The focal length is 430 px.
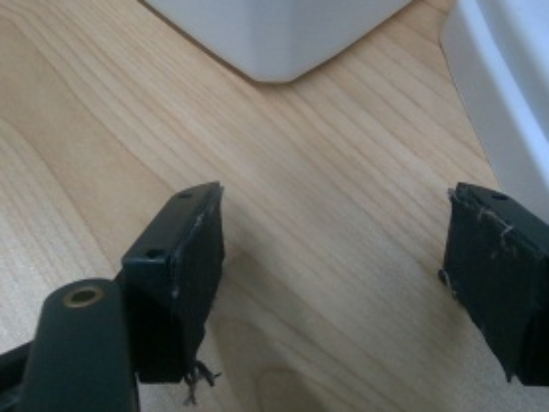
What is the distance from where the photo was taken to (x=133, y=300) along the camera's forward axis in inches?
2.65

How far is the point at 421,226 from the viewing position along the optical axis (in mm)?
112

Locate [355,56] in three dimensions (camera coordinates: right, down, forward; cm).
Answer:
(2.8, -5.1, 14.4)

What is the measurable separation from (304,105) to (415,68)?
0.040 m

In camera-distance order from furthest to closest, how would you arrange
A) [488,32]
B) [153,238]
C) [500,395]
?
[488,32], [500,395], [153,238]

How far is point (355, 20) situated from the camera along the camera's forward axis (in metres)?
0.129

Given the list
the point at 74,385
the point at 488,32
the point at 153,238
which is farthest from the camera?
the point at 488,32

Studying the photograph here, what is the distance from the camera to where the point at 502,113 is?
0.113 m

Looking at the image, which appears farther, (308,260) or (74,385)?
(308,260)

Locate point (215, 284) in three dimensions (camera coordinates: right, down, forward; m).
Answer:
(-0.013, 0.018, 0.100)

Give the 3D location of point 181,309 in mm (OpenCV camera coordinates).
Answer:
(-15, 16, 69)

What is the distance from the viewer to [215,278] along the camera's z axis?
0.098 meters

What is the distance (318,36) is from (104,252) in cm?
8.3

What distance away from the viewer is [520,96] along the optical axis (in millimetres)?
109

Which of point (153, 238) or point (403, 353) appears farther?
point (403, 353)

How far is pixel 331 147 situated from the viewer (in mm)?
126

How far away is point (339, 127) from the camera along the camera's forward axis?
0.424 feet

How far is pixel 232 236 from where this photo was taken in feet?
0.372

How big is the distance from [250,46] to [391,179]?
5.4 centimetres

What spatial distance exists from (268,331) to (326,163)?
5.0 centimetres

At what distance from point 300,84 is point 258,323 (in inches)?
3.05

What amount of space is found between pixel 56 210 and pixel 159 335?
6.8cm
